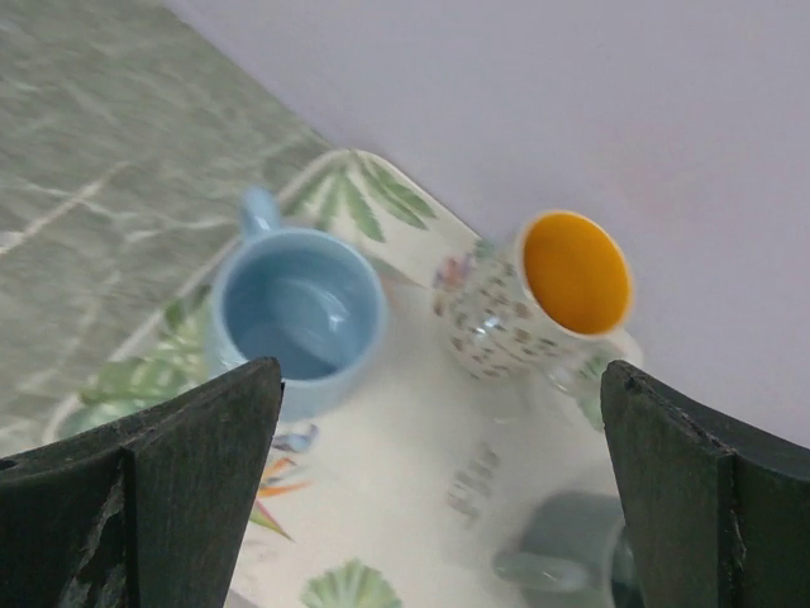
> Tell me the sideways distance I'd have to cover to line up with the blue cup at (x=296, y=317). (in cm)
10.8 centimeters to the left
> If the hand keeps moving straight where it points, how far until the fingertips are level with the patterned cup at (x=534, y=304) in cm?
About 12.1 centimeters
> What is the distance that the fingertips are from the tray at (x=441, y=437) in cm?
About 25.8 centimeters
> Along the gripper's axis, how far is the blue cup at (x=296, y=317) ahead of the jaws in cm?
About 15.2 centimeters
> Does the end effector need a leftward or rightward shift to align with the patterned cup at (x=534, y=304)?
Right
